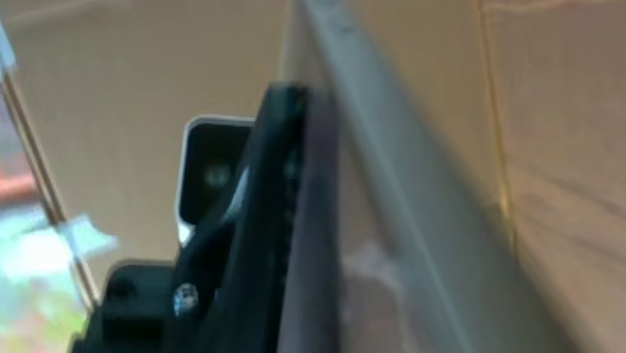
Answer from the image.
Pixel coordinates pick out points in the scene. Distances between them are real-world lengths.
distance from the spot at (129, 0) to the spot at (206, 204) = 57.8 cm
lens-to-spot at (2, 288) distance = 76.2 cm
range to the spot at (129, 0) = 69.1 cm
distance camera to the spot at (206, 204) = 18.8 cm
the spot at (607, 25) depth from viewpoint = 49.1 cm
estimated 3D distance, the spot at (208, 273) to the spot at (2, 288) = 76.0 cm
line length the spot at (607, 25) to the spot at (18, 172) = 68.3 cm
